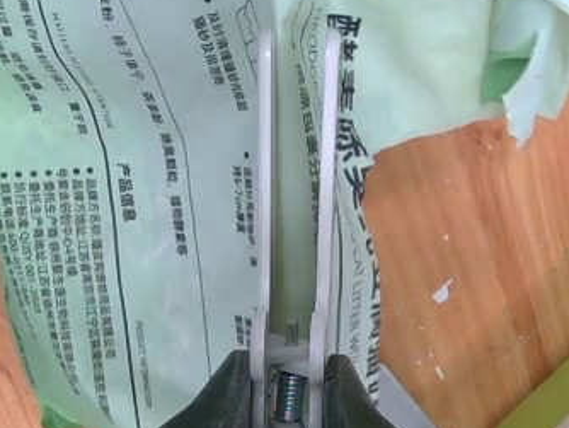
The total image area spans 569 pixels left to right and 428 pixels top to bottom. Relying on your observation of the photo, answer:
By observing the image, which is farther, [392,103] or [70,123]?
[70,123]

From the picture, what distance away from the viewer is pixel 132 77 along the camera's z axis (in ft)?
0.575

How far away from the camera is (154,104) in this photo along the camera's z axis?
0.179 meters

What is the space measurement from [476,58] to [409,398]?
189 millimetres

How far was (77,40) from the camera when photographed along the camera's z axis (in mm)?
173

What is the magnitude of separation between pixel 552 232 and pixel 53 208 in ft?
0.843

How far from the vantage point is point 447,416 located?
0.337m

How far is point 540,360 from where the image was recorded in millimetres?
346

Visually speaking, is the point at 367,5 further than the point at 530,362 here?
No

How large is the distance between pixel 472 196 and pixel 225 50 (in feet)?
0.675

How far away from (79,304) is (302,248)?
93 mm

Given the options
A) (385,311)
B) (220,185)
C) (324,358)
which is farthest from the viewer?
(385,311)

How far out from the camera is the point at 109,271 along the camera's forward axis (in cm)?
19.7

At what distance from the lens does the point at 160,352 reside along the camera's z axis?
0.197 m

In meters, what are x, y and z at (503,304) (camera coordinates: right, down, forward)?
(0.116, 0.048, 0.341)

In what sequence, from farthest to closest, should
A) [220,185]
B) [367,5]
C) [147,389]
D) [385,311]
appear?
[385,311] > [147,389] > [220,185] > [367,5]

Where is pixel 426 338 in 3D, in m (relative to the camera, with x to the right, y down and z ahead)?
(0.073, 0.064, 0.334)

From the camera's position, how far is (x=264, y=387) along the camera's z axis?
12.5cm

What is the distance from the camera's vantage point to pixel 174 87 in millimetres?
174

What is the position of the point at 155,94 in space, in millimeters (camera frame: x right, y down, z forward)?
(-33, -30, 177)

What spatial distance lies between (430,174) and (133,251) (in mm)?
183

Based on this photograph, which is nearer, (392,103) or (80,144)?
(392,103)
